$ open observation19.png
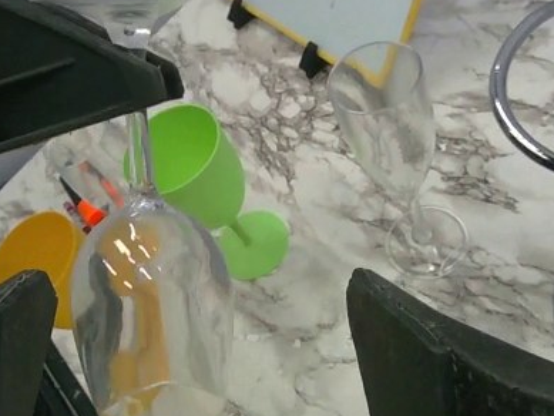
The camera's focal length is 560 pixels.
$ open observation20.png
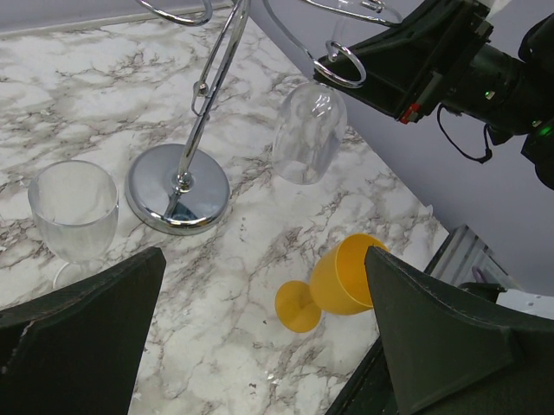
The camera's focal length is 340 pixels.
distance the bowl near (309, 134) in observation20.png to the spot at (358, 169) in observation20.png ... 0.397 m
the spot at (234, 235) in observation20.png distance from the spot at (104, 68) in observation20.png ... 0.351 m
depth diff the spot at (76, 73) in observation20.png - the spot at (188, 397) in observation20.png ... 0.141 m
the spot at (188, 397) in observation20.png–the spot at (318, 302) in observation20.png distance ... 0.182 m
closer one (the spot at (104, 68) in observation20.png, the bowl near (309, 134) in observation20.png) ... the bowl near (309, 134) in observation20.png
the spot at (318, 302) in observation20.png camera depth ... 0.392 m
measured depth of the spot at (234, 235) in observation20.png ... 0.503 m
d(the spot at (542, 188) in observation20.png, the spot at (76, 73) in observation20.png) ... 0.817 m
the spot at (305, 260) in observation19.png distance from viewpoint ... 0.519 m
